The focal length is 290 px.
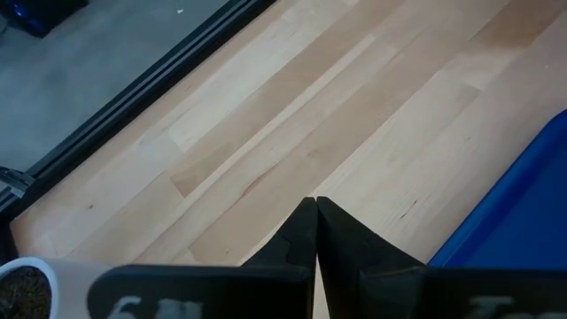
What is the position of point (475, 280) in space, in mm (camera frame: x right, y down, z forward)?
(23, 14, 34)

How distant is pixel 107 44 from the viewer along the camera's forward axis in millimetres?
2104

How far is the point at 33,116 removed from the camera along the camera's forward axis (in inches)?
76.37

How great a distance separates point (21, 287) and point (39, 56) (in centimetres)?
280.1

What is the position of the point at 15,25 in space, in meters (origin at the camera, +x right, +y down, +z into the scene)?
(-2.302, -1.173, 2.426)

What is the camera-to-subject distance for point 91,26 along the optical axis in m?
2.25

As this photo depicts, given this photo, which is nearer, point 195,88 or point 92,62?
point 195,88

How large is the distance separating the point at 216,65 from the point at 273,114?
0.406 feet

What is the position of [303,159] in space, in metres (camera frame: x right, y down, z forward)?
(0.018, -0.004, 0.300)

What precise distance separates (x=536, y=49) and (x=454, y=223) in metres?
0.21

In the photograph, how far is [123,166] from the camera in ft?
1.15

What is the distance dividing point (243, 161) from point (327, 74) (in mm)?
143

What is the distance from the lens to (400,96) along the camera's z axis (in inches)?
12.06

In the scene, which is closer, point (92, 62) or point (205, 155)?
point (205, 155)

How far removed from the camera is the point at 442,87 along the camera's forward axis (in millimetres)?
299

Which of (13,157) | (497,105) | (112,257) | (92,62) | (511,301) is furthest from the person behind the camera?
(92,62)

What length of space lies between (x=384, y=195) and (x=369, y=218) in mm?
26

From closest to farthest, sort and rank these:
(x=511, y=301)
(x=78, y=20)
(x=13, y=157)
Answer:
(x=511, y=301) < (x=13, y=157) < (x=78, y=20)

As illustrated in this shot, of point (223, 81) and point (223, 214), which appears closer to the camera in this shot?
point (223, 214)

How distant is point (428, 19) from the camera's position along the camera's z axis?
0.34 meters

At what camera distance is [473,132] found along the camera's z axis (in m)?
0.27

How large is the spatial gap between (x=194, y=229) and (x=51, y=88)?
2.42m

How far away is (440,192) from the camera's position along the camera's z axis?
0.837ft
